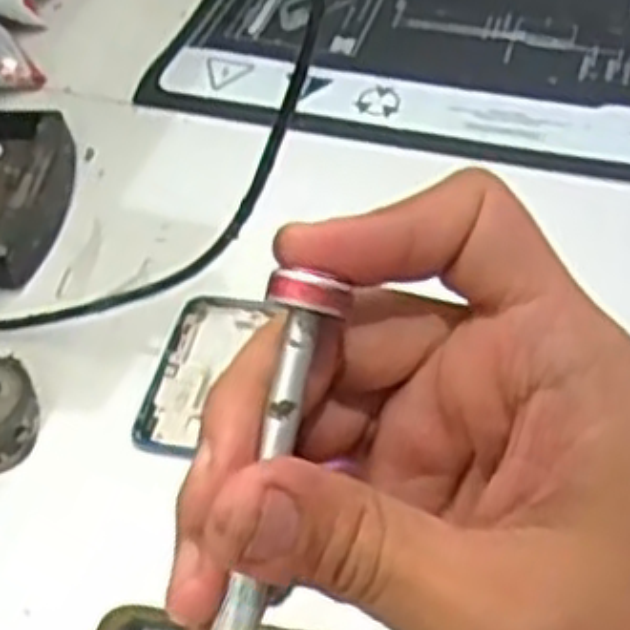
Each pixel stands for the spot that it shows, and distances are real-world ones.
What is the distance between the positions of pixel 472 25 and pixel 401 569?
0.459 metres

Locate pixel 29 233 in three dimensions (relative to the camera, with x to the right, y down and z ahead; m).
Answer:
(-0.124, -0.036, 0.521)

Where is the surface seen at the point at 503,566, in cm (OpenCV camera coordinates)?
(3.6, 4.7, 23.0)

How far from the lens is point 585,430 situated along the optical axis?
235 mm

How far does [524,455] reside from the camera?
241 mm

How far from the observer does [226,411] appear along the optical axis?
0.242 meters

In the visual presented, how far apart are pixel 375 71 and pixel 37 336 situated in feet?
0.747

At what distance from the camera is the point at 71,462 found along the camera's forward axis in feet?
1.502

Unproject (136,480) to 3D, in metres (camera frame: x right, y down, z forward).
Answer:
(-0.065, 0.060, 0.448)

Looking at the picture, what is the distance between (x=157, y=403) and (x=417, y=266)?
24.4 centimetres

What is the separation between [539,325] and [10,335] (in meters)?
0.307

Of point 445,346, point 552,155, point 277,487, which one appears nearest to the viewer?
point 277,487

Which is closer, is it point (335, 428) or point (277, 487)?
point (277, 487)

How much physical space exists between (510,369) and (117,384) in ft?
0.870

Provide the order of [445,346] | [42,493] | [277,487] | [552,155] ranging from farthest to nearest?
1. [552,155]
2. [42,493]
3. [445,346]
4. [277,487]

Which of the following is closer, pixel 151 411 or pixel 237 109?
pixel 151 411

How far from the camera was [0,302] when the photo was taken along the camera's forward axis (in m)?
0.516

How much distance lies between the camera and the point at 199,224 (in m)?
0.538

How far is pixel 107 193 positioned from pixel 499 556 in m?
0.373

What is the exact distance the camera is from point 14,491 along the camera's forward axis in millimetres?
452

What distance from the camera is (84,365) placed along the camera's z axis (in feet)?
1.610

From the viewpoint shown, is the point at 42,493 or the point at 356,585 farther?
the point at 42,493

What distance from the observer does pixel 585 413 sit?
9.27 inches
